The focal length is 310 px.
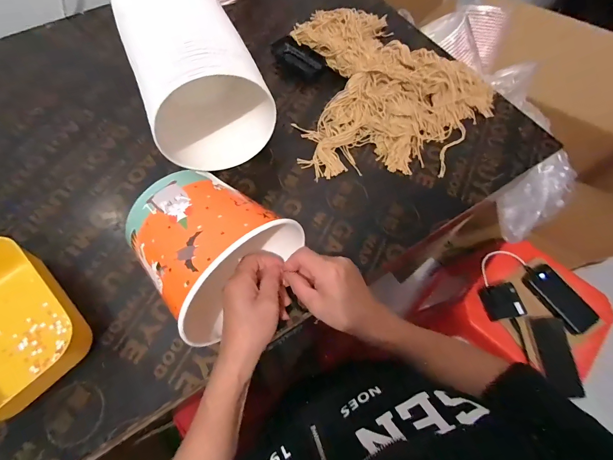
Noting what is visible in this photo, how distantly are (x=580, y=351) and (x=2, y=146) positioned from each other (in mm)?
1201

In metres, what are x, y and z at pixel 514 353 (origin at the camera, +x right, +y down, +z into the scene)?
(0.468, 0.277, 0.694)

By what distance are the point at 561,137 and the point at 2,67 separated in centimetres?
164.1

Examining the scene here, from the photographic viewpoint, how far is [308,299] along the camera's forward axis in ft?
1.16

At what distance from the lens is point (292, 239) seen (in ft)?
1.22

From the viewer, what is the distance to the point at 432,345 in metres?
0.36

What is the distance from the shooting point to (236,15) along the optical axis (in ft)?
2.23

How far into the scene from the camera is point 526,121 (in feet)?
1.75

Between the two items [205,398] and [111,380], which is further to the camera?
[111,380]

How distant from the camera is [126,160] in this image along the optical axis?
0.50 m

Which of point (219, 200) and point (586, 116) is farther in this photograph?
point (586, 116)

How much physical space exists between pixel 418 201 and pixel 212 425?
0.39 m

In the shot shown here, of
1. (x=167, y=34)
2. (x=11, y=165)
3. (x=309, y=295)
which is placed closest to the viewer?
(x=309, y=295)

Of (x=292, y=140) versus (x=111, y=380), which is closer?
(x=111, y=380)

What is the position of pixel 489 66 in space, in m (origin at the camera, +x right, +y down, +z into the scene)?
(0.554, -0.495, 0.933)

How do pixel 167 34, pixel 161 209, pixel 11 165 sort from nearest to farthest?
pixel 161 209
pixel 167 34
pixel 11 165

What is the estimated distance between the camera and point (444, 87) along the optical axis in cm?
51.8

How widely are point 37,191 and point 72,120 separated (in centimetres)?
14.9

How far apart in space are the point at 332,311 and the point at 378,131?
315 millimetres

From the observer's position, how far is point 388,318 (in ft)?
1.18

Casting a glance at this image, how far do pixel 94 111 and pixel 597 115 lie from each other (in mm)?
1411

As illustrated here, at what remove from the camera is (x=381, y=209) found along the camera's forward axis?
18.32 inches

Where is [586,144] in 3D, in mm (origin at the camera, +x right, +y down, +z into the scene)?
(1002, -305, 1104)
